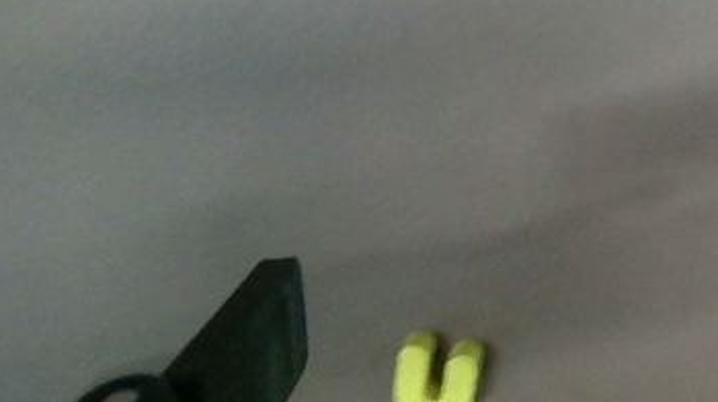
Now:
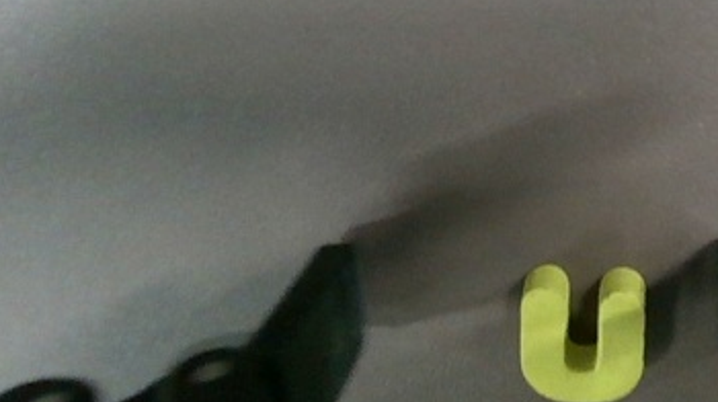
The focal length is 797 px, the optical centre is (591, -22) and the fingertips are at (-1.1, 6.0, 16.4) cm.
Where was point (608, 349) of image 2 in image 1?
[450, 391]
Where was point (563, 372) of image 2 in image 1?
[420, 400]
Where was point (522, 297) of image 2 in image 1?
[399, 351]
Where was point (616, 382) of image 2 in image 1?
out of view
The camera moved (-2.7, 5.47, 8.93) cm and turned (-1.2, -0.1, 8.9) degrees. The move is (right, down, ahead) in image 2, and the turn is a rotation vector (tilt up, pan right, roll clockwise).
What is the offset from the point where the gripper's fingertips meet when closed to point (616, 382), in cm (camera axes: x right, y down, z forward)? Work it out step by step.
Match in image 1: out of view, so can't triangulate
Depth ≈ 14.6 cm
Right of the camera = (x - centre x) * depth / focal length = (616 - 591) * 14.6 / 797 = 0.5 cm
Down from the camera = (y - centre y) * depth / focal length = (382 - (-22)) * 14.6 / 797 = 7.4 cm
Offset = (right, down, depth) - fingertips = (0.5, 7.4, 14.6) - (-1.1, 6.0, 16.4) = (1.6, 1.4, -1.8) cm
Between the fingers? maybe
